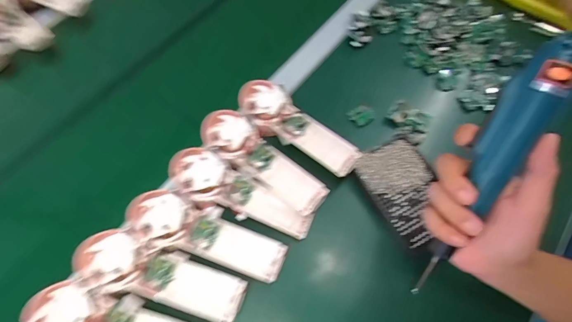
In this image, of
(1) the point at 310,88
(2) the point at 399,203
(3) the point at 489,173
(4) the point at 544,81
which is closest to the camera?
(4) the point at 544,81

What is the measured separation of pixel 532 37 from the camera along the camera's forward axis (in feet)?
1.57

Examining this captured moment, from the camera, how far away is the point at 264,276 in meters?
0.35

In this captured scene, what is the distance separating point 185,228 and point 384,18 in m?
0.46

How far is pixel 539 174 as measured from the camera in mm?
252

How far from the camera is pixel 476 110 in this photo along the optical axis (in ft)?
1.51

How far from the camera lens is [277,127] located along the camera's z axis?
417mm

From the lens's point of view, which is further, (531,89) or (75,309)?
(75,309)

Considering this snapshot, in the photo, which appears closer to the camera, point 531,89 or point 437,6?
point 531,89

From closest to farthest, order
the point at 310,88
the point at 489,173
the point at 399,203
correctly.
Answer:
the point at 489,173 → the point at 399,203 → the point at 310,88

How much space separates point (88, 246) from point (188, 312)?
0.425ft

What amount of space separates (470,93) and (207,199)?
0.41 m

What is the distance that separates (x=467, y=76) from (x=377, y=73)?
0.14m

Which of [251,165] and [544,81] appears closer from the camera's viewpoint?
[544,81]

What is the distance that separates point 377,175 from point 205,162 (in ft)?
0.71

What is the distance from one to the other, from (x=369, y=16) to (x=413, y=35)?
81 millimetres

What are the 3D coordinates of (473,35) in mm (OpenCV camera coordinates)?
(293, -196, 492)

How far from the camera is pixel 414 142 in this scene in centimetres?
42.9

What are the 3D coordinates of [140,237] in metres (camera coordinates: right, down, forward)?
(-0.166, 0.087, 0.359)

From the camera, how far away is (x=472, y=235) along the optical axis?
0.27 metres

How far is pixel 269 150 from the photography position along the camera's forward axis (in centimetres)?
40.5

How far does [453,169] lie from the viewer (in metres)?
0.28

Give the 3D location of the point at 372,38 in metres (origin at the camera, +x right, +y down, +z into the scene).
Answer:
(0.142, -0.201, 0.516)
